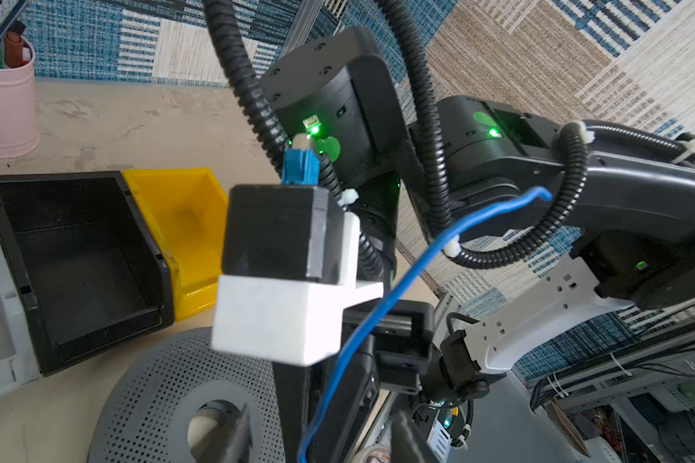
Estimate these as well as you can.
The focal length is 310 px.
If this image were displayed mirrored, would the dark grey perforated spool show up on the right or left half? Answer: Right
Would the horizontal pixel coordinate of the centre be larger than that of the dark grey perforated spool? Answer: Yes
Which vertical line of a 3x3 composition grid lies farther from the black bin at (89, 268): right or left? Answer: Right
